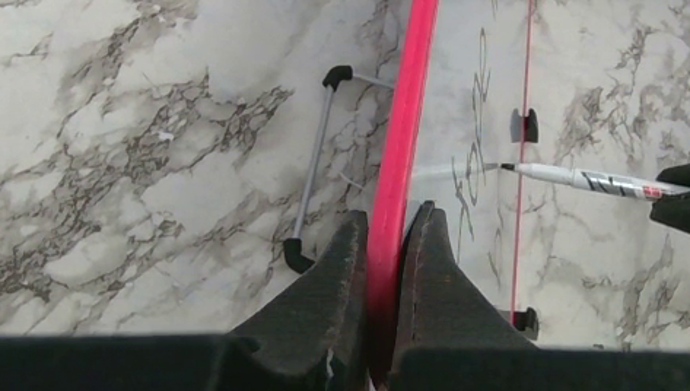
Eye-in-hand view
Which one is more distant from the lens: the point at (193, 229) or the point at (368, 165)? point at (368, 165)
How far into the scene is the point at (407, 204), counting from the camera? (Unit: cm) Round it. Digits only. 13
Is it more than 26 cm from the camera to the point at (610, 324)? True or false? True
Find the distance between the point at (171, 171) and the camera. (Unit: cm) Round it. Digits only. 38
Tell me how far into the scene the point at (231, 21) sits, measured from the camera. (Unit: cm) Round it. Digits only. 43
